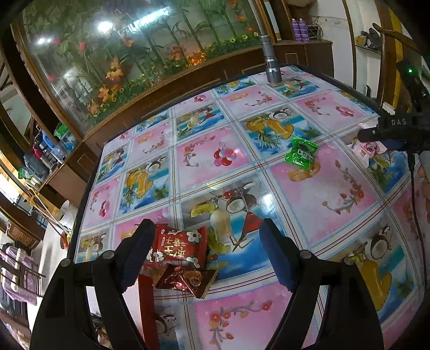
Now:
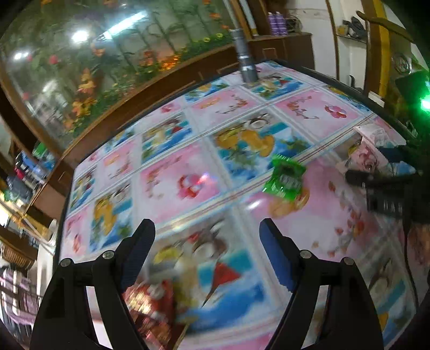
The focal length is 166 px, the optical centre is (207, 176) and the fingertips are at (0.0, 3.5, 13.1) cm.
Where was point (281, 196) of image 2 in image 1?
[298, 165]
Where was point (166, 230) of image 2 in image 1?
[203, 189]
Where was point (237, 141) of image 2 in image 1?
[263, 127]
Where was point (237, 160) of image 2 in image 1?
[264, 140]
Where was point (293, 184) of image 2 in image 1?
[307, 157]
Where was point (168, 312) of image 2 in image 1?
[201, 258]
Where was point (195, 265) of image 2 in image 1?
[228, 216]
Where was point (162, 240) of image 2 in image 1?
[199, 197]
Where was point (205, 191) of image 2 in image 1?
[237, 161]
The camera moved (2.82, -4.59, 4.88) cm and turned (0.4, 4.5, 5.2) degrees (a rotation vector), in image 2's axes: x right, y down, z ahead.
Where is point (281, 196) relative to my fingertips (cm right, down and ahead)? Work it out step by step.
Same point in image 1: (298, 165)
Lens distortion: too large to triangulate
Depth ≈ 16.5 cm
Right of the camera ≈ 8.0 cm
Down from the camera ≈ 2.1 cm
From the fingertips = (right, down, depth) - fingertips = (8.0, 2.1, 16.5) - (0.0, 3.5, 13.1) = (8.0, -1.4, 3.4) cm
If I closed now, would that point be between the fingertips? no
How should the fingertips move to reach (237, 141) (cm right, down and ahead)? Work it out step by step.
Same point in image 1: (263, 127)
Lens distortion: too large to triangulate
Depth ≈ 25.6 cm
Right of the camera ≈ 4.8 cm
Down from the camera ≈ -5.6 cm
From the fingertips = (right, down, depth) - fingertips = (4.8, -5.6, 25.6) - (0.0, 3.5, 13.1) = (4.8, -9.1, 12.5) cm
If I closed now, would that point be between the fingertips? no
